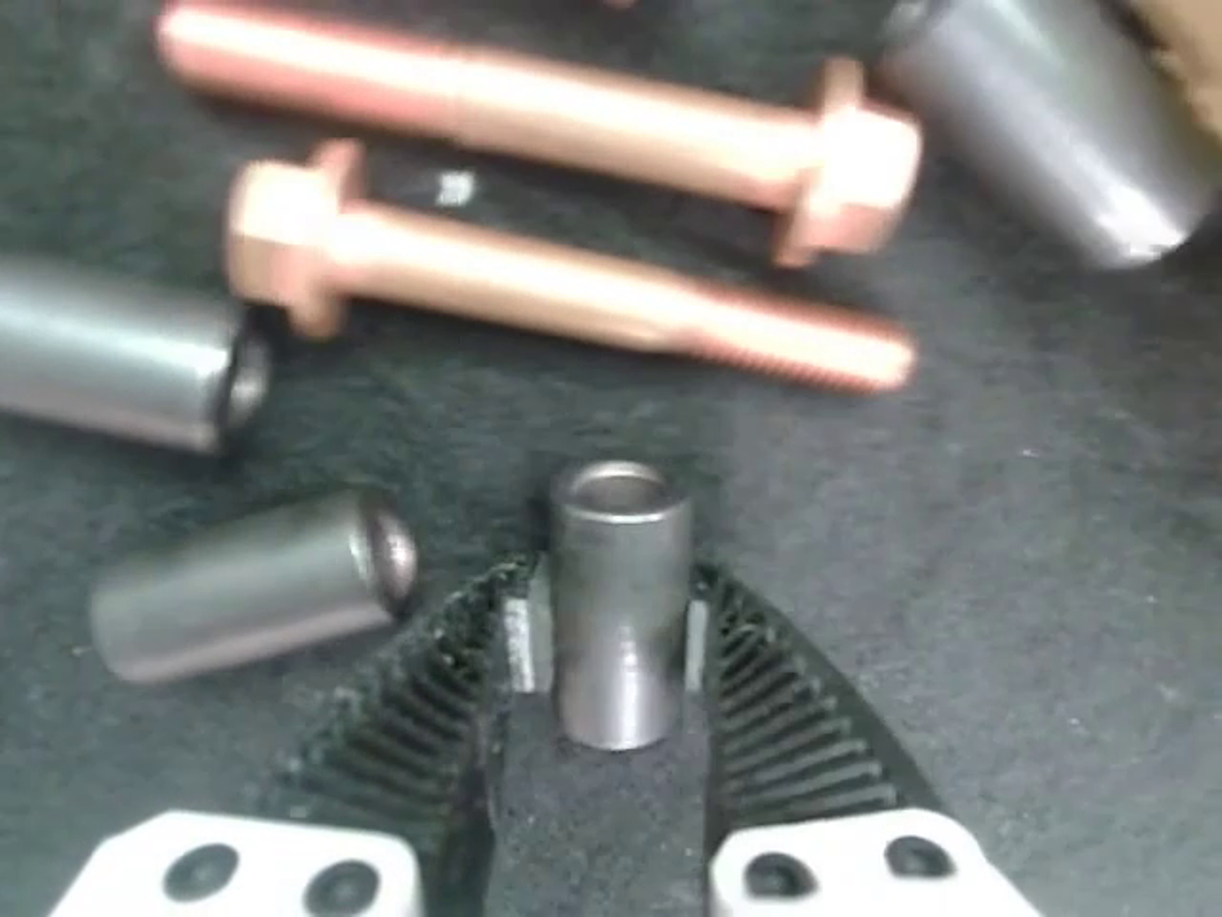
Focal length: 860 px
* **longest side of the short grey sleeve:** 4 centimetres
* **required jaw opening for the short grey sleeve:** 2 centimetres
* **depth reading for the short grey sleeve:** 11 centimetres
